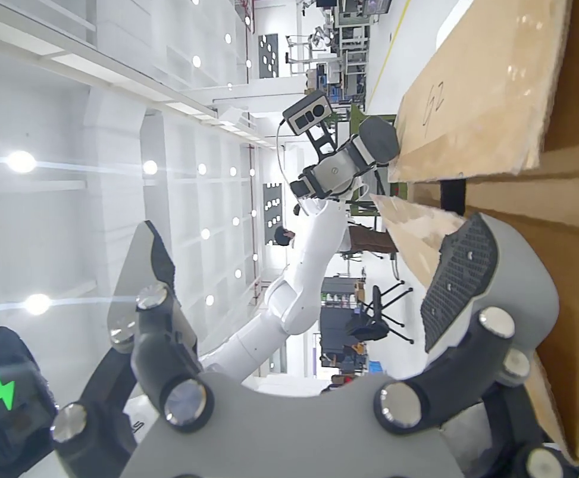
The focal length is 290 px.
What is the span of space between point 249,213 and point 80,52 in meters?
4.56

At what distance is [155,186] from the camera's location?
4863mm

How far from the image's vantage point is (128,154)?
4349 mm

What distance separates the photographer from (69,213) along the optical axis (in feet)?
12.77

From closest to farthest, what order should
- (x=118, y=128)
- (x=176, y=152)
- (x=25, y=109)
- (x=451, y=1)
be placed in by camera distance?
(x=451, y=1) → (x=25, y=109) → (x=118, y=128) → (x=176, y=152)

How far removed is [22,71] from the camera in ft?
10.23

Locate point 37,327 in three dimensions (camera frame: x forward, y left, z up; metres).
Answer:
(3.570, 3.080, -1.075)

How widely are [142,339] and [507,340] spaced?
0.09 meters

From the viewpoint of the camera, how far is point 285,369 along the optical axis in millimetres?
6419

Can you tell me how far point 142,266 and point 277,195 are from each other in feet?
22.61

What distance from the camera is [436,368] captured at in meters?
0.07

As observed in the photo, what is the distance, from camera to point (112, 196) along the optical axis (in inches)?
166.41

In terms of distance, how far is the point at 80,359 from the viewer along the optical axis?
400.1 centimetres

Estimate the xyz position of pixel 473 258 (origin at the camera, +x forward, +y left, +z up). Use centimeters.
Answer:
(7.9, -5.3, -0.6)

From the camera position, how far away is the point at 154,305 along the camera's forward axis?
8.5cm

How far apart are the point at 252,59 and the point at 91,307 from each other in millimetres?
5839

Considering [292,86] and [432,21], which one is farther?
[292,86]

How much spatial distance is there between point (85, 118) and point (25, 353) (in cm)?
438.0

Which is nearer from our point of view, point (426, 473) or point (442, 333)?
point (426, 473)

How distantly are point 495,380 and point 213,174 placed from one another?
635.5 centimetres

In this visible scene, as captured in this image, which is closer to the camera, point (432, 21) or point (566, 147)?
point (566, 147)

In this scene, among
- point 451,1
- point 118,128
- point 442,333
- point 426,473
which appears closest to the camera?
point 426,473

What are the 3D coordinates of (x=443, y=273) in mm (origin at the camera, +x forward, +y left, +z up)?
(89, -49, -11)
